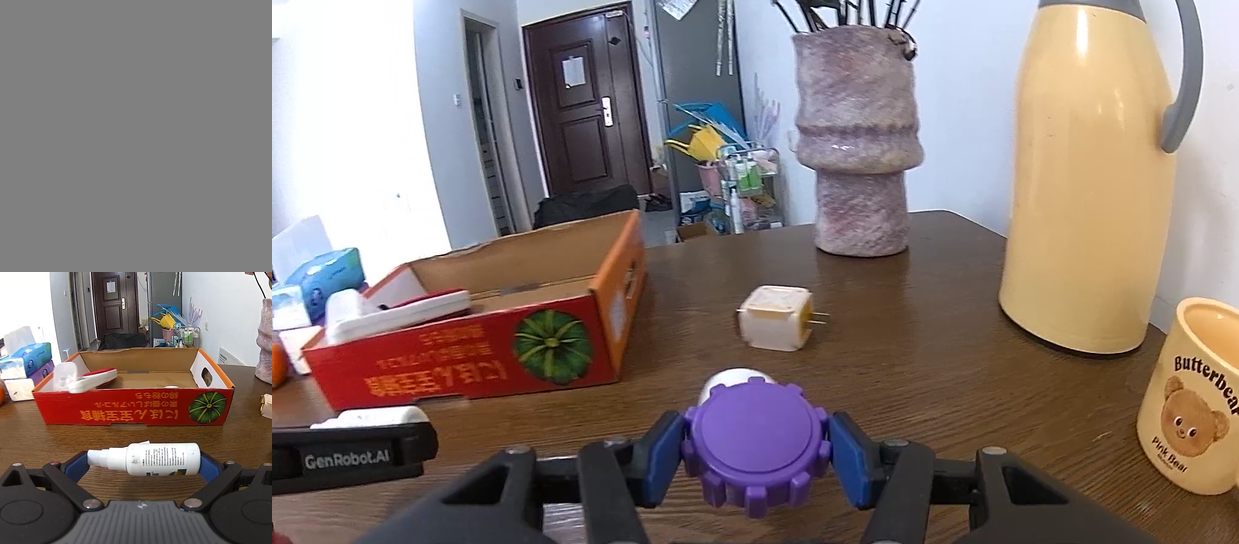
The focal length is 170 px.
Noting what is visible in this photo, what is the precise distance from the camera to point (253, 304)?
0.71 m

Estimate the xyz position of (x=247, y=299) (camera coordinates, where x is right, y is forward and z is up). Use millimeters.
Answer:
(686, 755, 681)

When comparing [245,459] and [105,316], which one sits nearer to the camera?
[245,459]

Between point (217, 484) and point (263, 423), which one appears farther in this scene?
point (263, 423)

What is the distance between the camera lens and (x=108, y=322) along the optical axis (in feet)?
13.73

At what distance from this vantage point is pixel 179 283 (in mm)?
2215

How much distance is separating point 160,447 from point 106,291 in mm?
4772

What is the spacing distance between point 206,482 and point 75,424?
8.99 inches

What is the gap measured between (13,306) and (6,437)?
299.4cm

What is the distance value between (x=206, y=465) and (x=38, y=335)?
9.659ft

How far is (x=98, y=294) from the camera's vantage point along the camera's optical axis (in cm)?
375.5

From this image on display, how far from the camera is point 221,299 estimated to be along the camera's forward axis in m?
1.11

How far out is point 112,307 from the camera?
3963 mm

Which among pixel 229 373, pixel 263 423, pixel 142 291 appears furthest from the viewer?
pixel 142 291

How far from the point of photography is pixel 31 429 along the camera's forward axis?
0.29 m

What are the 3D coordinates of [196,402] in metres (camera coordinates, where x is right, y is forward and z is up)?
(0.088, 0.242, 0.007)

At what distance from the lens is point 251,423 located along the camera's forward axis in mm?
262

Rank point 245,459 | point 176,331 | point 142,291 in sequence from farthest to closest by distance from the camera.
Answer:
1. point 142,291
2. point 176,331
3. point 245,459

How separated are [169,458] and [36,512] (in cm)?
10.2

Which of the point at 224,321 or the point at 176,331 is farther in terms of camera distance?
the point at 176,331

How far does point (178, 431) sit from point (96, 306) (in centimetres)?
470.5

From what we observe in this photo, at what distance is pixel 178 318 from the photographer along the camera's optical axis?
2.12 m

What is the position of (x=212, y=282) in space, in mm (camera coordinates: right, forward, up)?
(697, 1185, 1174)
